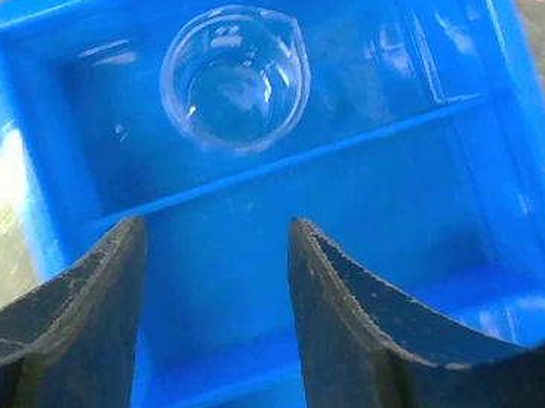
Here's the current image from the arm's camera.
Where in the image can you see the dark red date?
can't see any dark red date
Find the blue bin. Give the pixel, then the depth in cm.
(523, 181), 23.8 cm
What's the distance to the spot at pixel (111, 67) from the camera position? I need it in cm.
28.3 cm
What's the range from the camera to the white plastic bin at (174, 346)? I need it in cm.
white plastic bin not visible
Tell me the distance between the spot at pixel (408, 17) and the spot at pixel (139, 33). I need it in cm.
13.3 cm
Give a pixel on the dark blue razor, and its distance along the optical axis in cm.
not in view
